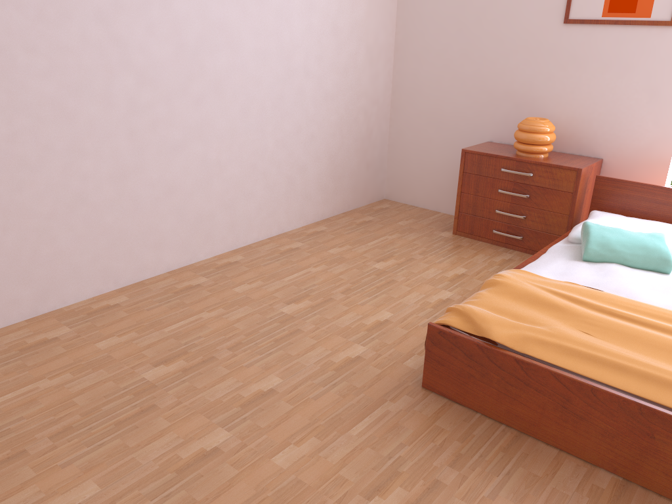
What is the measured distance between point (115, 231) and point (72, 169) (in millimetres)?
406

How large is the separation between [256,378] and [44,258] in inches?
49.6

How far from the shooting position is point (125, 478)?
1869mm

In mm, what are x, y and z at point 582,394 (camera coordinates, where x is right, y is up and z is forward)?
(828, -479, 1955)

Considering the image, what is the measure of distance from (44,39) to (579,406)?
2636 millimetres

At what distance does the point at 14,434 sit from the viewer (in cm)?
205

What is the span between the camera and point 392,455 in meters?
2.01

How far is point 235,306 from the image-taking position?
9.94ft

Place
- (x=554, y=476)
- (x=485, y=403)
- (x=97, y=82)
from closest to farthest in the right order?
(x=554, y=476) < (x=485, y=403) < (x=97, y=82)

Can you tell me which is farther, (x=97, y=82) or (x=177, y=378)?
(x=97, y=82)

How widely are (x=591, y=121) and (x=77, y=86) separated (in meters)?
3.07

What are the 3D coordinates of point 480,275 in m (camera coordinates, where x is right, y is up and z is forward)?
(0.87, -0.14, 3.52)

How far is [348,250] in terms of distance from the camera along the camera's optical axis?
151 inches

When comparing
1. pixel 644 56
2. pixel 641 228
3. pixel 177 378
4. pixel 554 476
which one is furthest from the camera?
pixel 644 56

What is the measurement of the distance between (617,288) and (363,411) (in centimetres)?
131

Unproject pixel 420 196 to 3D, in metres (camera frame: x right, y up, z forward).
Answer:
(0.69, 0.46, 4.79)

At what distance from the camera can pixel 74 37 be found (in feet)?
8.75

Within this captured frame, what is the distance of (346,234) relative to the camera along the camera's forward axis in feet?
13.6

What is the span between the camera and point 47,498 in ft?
5.85

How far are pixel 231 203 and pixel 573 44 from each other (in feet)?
7.93

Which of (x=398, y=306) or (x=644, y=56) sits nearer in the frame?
(x=398, y=306)

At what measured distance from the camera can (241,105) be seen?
11.6ft

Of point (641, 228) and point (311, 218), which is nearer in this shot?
point (641, 228)
